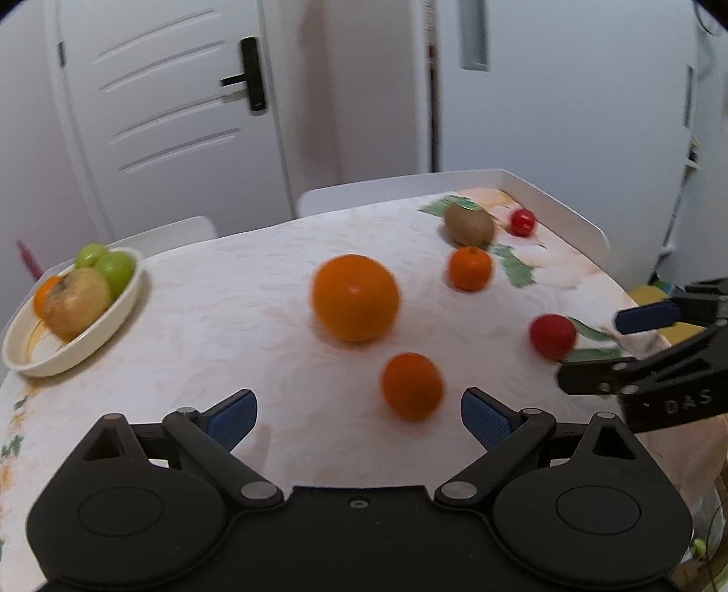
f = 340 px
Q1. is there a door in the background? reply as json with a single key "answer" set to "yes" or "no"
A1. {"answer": "yes"}

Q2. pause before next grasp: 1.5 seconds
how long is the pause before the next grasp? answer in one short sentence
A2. the pause before the next grasp is 1.5 seconds.

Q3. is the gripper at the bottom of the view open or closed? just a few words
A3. it's open

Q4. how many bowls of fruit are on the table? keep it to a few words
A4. just one bowl

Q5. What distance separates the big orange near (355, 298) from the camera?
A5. approximately 20.8 cm

